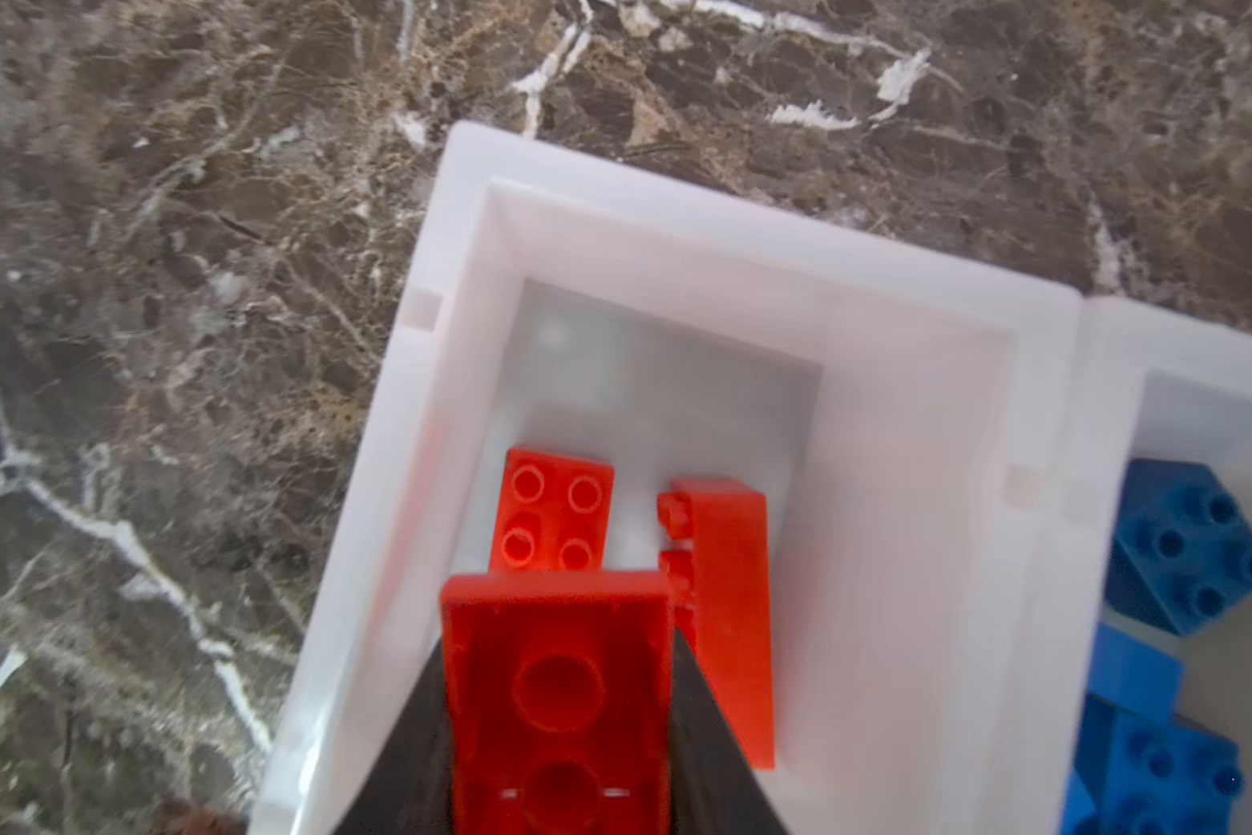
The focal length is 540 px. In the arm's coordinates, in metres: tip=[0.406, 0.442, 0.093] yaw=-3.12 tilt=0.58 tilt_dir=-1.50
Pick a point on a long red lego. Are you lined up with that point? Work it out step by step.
Long red lego: pixel (555, 642)
Going straight down, the gripper lands at: (553, 662)
Offset right in the image ≈ 0.001 m
Offset up in the image ≈ 0.011 m
Image right, in the arm's axes = (cos(yaw), sin(yaw)) = (cos(-3.12), sin(-3.12)) = (-1.000, -0.022)
Image up, in the arm's axes = (-sin(yaw), cos(yaw)) = (0.022, -1.000)
Move = offset right × image right + offset up × image up = 0.001 × (-1.000, -0.022) + 0.011 × (0.022, -1.000) = (-0.001, -0.011) m
Goal = tip + move = (0.406, 0.442) + (-0.001, -0.011) = (0.405, 0.431) m
Length of the move = √((-0.001)² + (-0.011)²) = 0.011 m
Lined up (within 0.02 m)? 0.011 < 0.02, so yes
